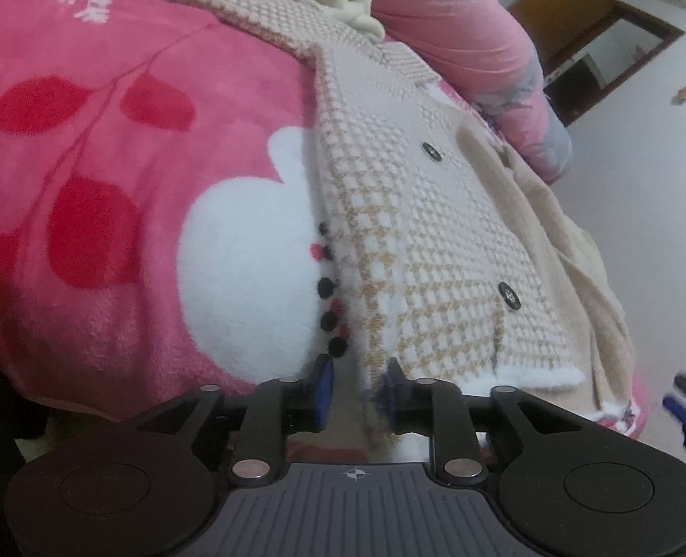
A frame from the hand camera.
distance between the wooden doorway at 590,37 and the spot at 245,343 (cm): 325
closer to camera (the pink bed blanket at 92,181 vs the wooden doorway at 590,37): pink bed blanket
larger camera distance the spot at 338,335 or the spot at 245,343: spot at 338,335
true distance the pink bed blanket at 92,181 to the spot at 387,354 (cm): 14
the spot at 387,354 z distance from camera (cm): 14
